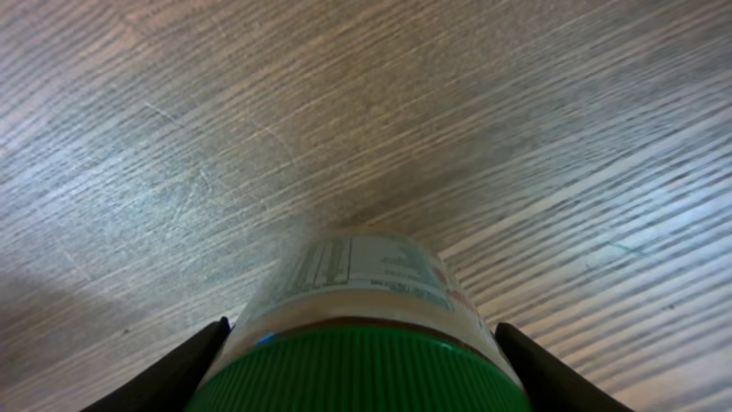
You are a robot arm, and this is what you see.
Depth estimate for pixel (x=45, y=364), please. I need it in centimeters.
Approx. 17.0 cm
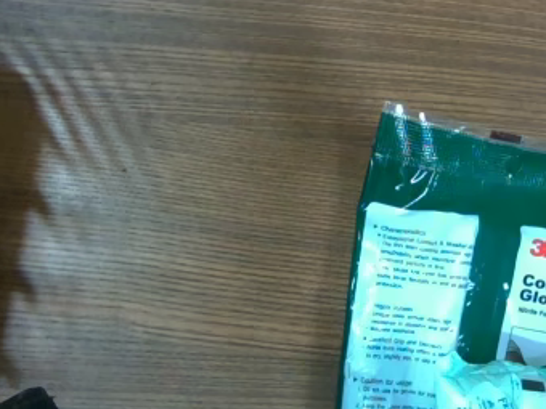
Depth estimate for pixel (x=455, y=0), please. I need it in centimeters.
Approx. 25.2 cm
